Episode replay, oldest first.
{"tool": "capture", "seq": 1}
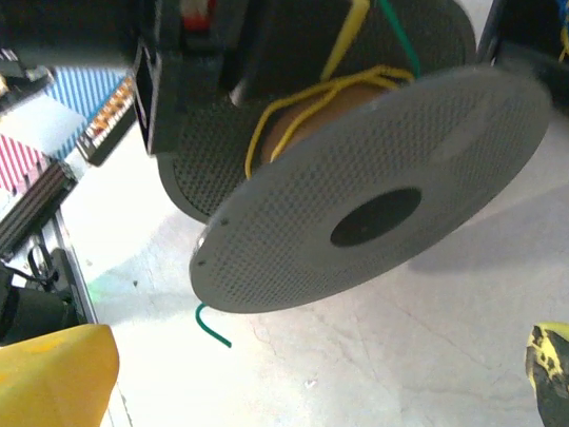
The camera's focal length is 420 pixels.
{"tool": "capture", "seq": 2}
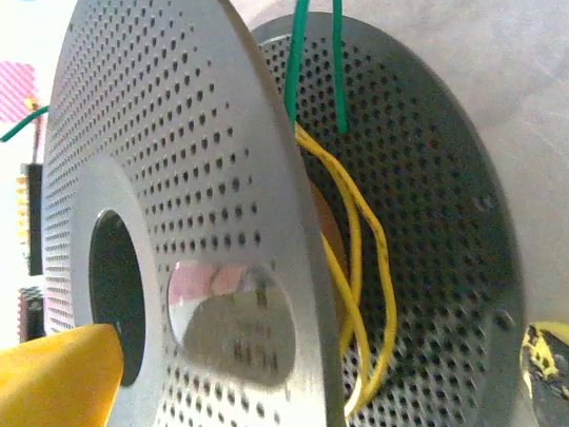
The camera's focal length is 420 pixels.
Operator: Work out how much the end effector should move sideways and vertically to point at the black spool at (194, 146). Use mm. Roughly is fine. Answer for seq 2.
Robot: 25mm to the left, 44mm up
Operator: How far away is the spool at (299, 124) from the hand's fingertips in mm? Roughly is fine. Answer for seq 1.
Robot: Roughly 131mm
